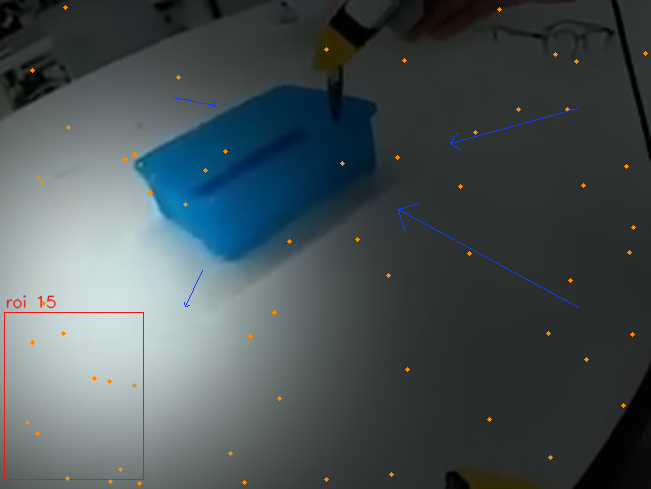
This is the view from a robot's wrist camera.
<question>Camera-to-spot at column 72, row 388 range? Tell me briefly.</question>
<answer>Looks like 23.8 cm.</answer>
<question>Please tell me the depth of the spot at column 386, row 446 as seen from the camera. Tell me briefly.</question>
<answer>Approximately 19.4 cm.</answer>
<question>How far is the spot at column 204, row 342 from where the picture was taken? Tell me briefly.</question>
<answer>25.7 cm, roughly.</answer>
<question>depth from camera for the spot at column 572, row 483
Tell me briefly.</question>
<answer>Looks like 16.2 cm.</answer>
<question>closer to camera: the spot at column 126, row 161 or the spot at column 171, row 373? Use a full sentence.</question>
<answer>It looks like the spot at column 171, row 373 is nearer.</answer>
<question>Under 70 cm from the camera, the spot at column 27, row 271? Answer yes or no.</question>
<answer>Yes</answer>
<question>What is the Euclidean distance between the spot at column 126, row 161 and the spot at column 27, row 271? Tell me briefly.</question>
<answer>Roughly 18.4 cm in a straight line.</answer>
